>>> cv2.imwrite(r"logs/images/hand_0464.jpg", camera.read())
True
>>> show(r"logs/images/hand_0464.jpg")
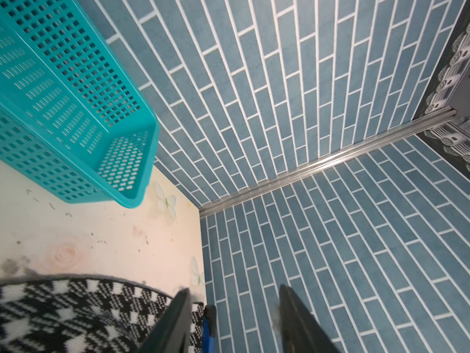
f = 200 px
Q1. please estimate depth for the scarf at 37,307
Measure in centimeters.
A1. 22.2

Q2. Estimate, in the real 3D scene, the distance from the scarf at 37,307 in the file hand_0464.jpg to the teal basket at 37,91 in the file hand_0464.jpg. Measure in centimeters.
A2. 31.6

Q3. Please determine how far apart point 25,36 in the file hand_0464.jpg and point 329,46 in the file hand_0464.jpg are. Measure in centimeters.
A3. 59.8

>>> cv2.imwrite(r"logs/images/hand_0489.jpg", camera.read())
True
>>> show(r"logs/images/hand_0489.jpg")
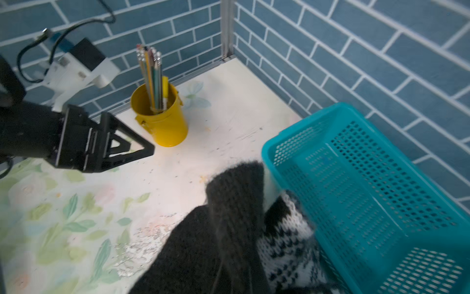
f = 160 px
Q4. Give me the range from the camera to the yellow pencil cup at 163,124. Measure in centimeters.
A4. 36.8

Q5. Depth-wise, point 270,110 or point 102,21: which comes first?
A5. point 102,21

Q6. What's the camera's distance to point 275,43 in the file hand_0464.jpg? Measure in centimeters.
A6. 44.8

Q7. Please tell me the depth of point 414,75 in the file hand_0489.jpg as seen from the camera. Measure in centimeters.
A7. 28.7

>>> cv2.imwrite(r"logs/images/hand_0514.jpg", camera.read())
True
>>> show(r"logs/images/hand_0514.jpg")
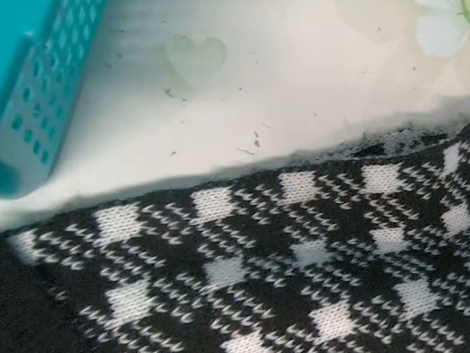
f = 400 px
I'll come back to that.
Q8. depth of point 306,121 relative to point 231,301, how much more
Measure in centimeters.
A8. 4.7

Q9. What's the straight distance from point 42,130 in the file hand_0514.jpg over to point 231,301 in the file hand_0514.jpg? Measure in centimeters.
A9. 11.3

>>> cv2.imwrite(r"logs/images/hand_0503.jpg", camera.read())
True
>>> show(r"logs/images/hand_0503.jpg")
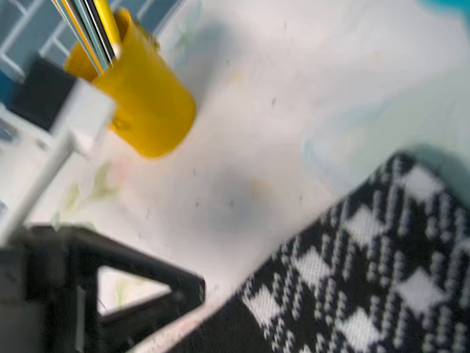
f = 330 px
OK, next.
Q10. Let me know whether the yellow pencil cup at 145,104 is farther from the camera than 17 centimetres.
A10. Yes

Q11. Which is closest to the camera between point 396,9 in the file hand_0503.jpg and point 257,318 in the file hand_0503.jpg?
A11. point 257,318 in the file hand_0503.jpg

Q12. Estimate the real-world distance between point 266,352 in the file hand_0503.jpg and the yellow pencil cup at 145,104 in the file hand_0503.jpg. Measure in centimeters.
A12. 22.1

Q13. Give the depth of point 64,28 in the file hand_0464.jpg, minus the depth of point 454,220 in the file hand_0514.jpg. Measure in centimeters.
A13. 11.1

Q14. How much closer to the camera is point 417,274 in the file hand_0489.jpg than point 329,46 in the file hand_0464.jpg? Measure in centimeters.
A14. 17.6

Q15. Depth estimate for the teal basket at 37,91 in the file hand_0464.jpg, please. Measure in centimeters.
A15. 32.7

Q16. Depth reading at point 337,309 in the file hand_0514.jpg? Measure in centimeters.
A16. 19.1

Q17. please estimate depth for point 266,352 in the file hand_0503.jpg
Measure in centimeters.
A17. 21.7

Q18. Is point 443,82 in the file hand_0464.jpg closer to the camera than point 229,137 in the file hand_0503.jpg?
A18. No

